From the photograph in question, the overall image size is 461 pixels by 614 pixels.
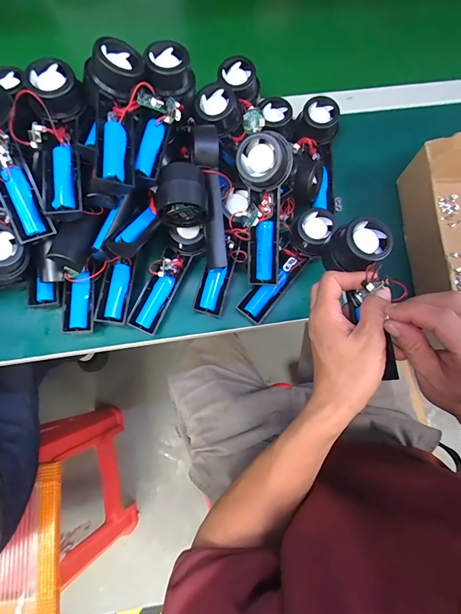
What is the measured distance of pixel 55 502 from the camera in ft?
1.879

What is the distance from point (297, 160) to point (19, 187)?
30.7 centimetres

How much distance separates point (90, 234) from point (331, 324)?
0.880 feet

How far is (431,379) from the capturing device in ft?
0.897

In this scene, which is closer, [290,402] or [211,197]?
[211,197]

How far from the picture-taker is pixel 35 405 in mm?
593

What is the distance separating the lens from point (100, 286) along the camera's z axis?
390 mm

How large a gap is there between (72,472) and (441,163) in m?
1.200

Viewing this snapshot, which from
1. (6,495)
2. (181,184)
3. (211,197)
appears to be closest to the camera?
(181,184)

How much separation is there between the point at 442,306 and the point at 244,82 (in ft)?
1.148

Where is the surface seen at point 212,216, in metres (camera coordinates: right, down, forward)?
(-0.020, -0.099, 0.356)

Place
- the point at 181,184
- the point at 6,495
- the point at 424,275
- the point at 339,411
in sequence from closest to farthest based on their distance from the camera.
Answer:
the point at 339,411, the point at 181,184, the point at 424,275, the point at 6,495

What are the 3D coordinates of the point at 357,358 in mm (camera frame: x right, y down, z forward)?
(106, 43, 273)

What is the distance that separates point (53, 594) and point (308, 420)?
1.880 feet

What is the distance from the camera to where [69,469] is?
101.1 cm

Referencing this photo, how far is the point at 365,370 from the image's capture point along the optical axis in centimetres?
27.3

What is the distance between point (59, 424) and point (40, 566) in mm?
400

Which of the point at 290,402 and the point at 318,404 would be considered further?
the point at 290,402

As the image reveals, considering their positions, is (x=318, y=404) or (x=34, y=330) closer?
(x=318, y=404)

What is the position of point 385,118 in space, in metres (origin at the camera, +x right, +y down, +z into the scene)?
(0.231, -0.281, 0.484)

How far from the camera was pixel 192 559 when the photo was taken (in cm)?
29.4

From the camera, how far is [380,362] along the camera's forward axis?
273mm

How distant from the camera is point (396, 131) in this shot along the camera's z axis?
0.483m
